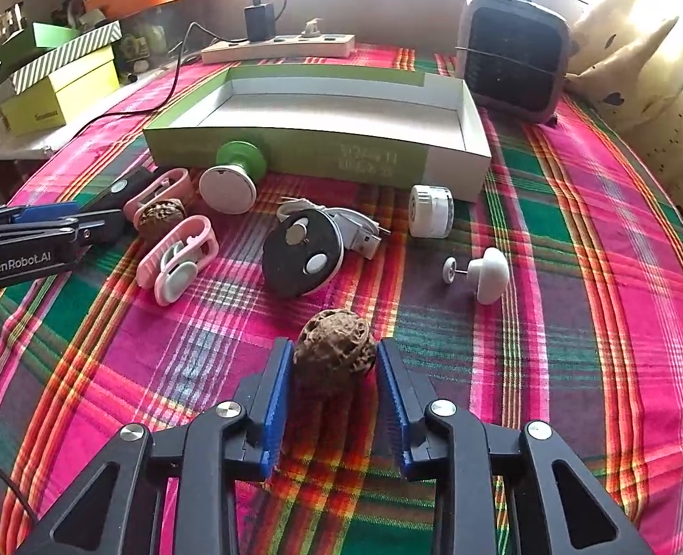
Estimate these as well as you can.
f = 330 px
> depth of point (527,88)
24.4 centimeters
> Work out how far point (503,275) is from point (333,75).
24.7 centimeters
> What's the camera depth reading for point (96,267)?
15.7 centimeters
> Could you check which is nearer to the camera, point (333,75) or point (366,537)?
Point (366,537)
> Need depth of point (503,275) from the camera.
13.1 centimeters
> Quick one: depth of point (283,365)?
9.8 centimeters
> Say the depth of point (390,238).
17.0 centimeters
